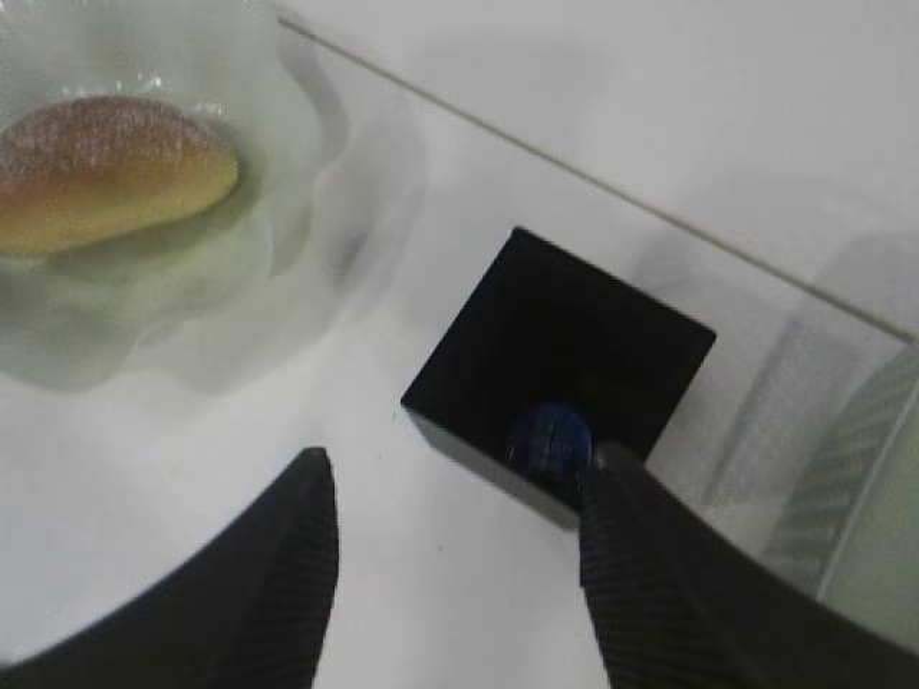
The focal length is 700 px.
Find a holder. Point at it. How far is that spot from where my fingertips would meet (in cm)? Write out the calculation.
Where the fingertips would meet: pixel (455, 465), depth ≈ 12.1 cm
Holder: pixel (560, 361), depth ≈ 21.9 cm
Forward = object depth - fingertip depth = 21.9 - 12.1 = 9.8 cm
Right of the fingertips ≈ 3.2 cm
Down from the fingertips ≈ -1.2 cm
Total distance = √(forward² + right² + down²) = √(9.8² + 3.2² + (-1.2)²) = 10.4 cm
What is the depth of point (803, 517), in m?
0.253
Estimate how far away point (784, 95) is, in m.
0.366
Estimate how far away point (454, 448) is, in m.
0.251
